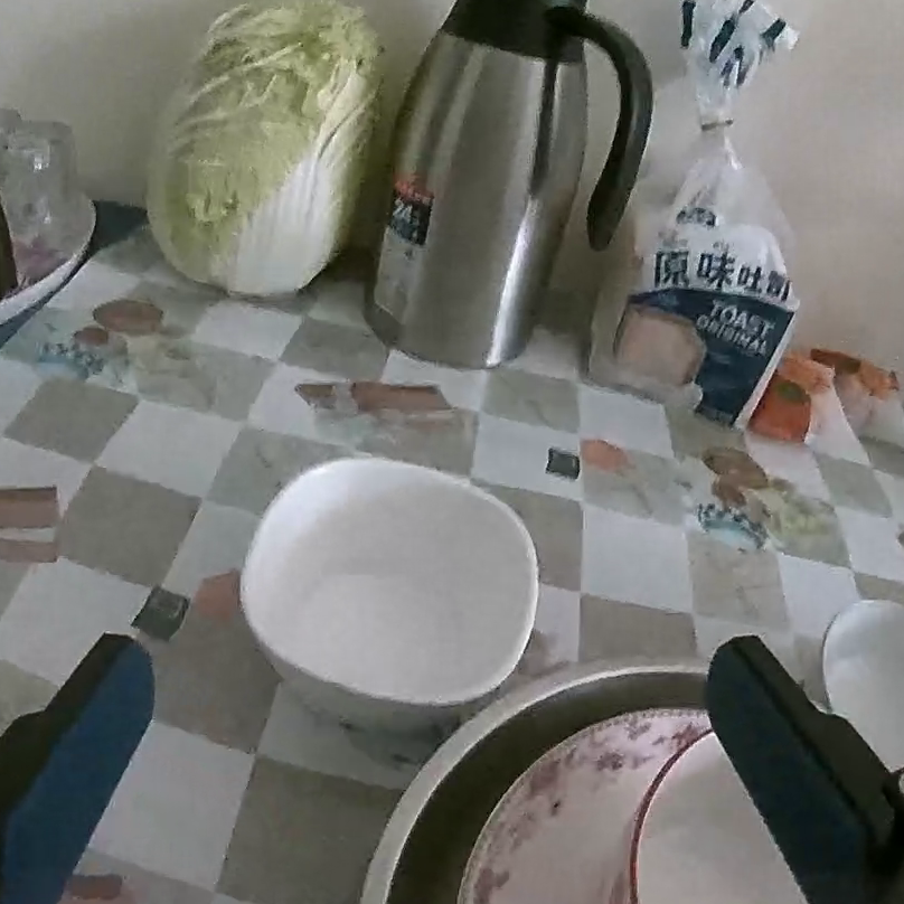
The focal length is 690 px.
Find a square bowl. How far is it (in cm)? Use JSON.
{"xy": [391, 582], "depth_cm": 31.7}
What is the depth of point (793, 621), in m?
0.356
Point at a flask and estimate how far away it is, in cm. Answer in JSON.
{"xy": [497, 162], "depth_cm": 39.1}
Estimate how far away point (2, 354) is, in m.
0.392
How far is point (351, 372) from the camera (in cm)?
44.6
